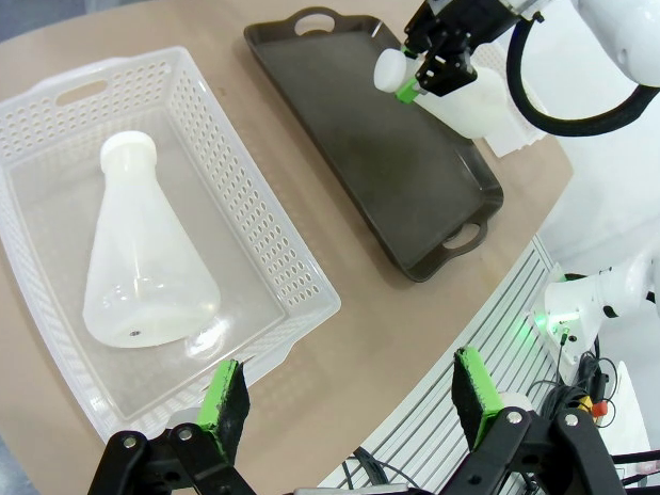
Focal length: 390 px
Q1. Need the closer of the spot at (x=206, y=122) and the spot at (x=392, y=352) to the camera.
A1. the spot at (x=206, y=122)

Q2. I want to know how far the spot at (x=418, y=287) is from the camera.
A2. 46.4 centimetres

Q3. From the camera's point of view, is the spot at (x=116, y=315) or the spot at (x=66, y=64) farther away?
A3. the spot at (x=66, y=64)

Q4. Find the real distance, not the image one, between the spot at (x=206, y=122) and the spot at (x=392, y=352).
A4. 30.8 centimetres

